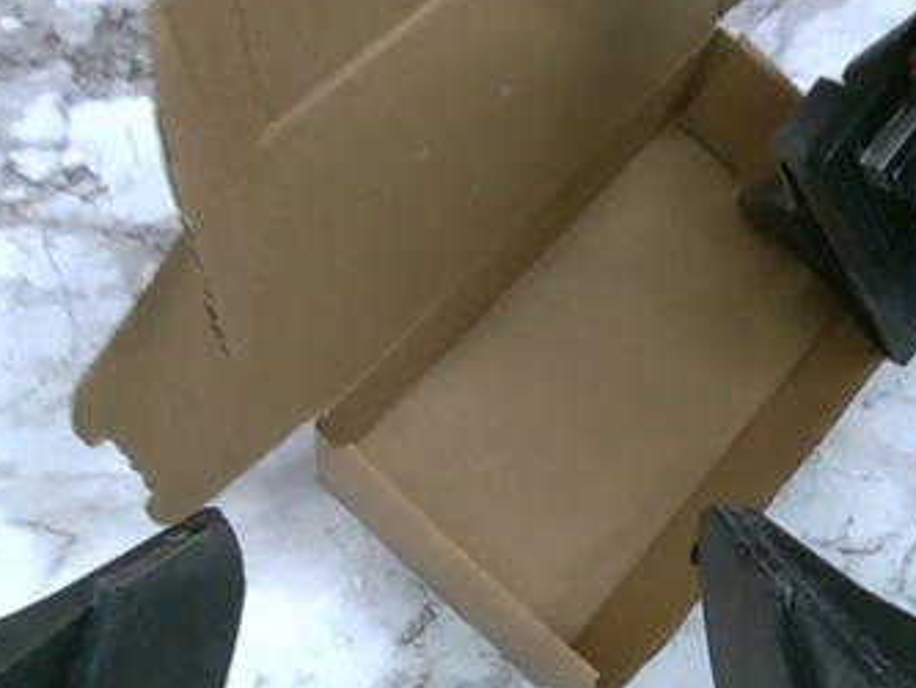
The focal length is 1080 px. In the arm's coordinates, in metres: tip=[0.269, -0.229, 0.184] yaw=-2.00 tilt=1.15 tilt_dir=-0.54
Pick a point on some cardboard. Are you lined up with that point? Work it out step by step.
Cardboard: at (466, 122)
Going straight down, the gripper lands at: (343, 614)
Error right in the image ≈ 0.011 m
Error up in the image ≈ 0.098 m
Image right, in the arm's axes = (cos(yaw), sin(yaw)) = (cos(-2.00), sin(-2.00)) = (-0.416, -0.909)
Image up, in the arm's axes = (-sin(yaw), cos(yaw)) = (0.909, -0.416)
Move = error right * image right + error up * image up = 0.011 * (-0.416, -0.909) + 0.098 * (0.909, -0.416) = (0.085, -0.051) m
New position = tip + move = (0.269, -0.229) + (0.085, -0.051) = (0.354, -0.280) m
Distance to move = sqrt(0.085^2 + (-0.051)^2) = 0.099 m
Lined up (within 0.02 m)? 0.099 >= 0.02, so no
